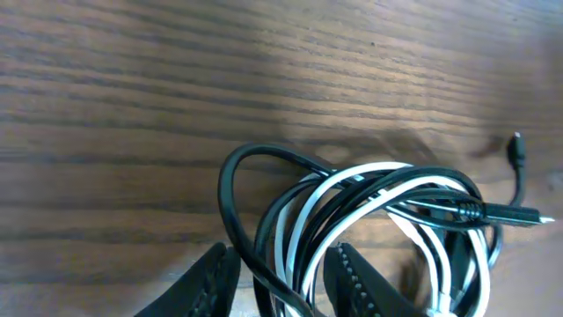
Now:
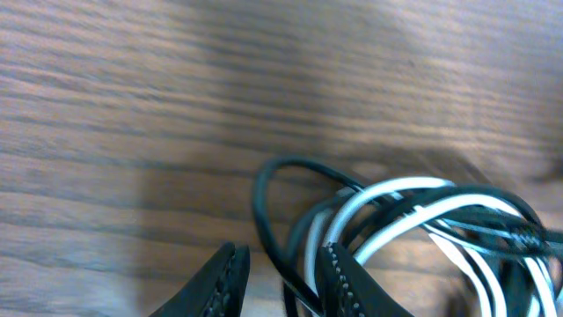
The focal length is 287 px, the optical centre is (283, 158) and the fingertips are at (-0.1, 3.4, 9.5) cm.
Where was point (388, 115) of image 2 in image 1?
[350, 98]
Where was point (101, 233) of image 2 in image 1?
[43, 241]
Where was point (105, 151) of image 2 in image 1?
[37, 145]
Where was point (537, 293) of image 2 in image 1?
[475, 257]
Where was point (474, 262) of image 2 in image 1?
[425, 235]
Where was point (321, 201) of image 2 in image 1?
[290, 189]
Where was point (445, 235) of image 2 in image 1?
[402, 213]
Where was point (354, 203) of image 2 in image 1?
[321, 189]
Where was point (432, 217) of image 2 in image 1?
[393, 199]
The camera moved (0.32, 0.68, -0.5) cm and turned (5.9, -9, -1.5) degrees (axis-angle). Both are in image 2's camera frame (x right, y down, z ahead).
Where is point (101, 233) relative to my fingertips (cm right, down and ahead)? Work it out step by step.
Same point in image 1: (43, 241)
Lens distortion: small
Without the rotation = (43, 241) rotated by (-5.9, 9, 1.5) degrees = (103, 258)
Shift in y = 258 - 233 = 25 px
Pixels from centre = 258 - 158 = 100 px
Depth = (focal length · move down - pixels from centre · move ahead) / shift = (287 · 0.68 - 100 · (-0.5)) / 25 = (195.16 - (-50)) / 25 = 245.16 / 25 = 9.8 cm
Right of the camera = (x - centre x) · depth / focal length = (101 - 283) · 9.8 / 287 = -6.2 cm
Down from the camera = (y - centre y) · depth / focal length = (233 - 158) · 9.8 / 287 = 2.6 cm
From the fingertips = (right, down, depth) - fingertips = (-6.2, 2.6, 9.8) - (-0.1, 3.4, 9.5) = (-6.1, -0.8, 0.3) cm
Would closing now pinch that exact spot? no
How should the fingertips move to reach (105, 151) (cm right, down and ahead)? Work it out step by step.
Same point in image 1: (37, 145)
Lens distortion: small
Without the rotation = (37, 145) rotated by (-5.9, 9, 1.5) degrees = (107, 169)
Shift in y = 169 - 151 = 18 px
Pixels from centre = 169 - 158 = 11 px
Depth = (focal length · move down - pixels from centre · move ahead) / shift = (287 · 0.68 - 11 · (-0.5)) / 18 = (195.16 - (-5.5)) / 18 = 200.66 / 18 = 11.1 cm
Right of the camera = (x - centre x) · depth / focal length = (105 - 283) · 11.1 / 287 = -6.9 cm
Down from the camera = (y - centre y) · depth / focal length = (151 - 158) · 11.1 / 287 = -0.3 cm
From the fingertips = (right, down, depth) - fingertips = (-6.9, -0.3, 11.1) - (-0.1, 3.4, 9.5) = (-6.8, -3.7, 1.6) cm
Would closing now pinch that exact spot? no
